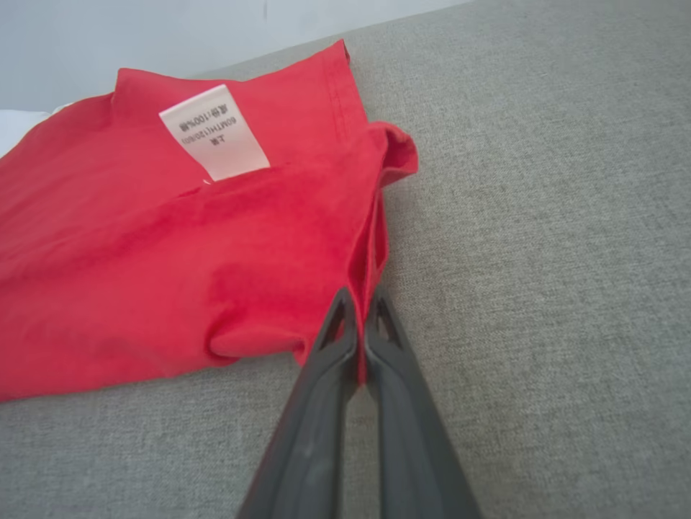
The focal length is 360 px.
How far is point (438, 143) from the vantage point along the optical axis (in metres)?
0.17

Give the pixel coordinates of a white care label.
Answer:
[214, 133]

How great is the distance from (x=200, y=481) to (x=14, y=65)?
62.6 centimetres

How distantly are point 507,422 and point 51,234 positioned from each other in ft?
0.72

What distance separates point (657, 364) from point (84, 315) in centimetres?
20.2

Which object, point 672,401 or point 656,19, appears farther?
point 656,19

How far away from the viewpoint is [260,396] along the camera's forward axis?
0.397 ft

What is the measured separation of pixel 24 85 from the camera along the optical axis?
0.49 metres

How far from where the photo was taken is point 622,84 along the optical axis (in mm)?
166

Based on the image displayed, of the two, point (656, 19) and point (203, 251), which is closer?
point (203, 251)

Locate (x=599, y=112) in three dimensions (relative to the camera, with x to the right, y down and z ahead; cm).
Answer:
(12.3, -7.1, 15.8)

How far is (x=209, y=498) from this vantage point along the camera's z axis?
10.9 cm

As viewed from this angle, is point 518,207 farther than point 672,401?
Yes

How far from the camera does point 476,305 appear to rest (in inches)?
4.69

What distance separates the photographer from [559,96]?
170 millimetres

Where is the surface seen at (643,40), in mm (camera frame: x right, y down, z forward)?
(177, -131, 188)

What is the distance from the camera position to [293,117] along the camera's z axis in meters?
0.20

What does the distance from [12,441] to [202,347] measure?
86mm
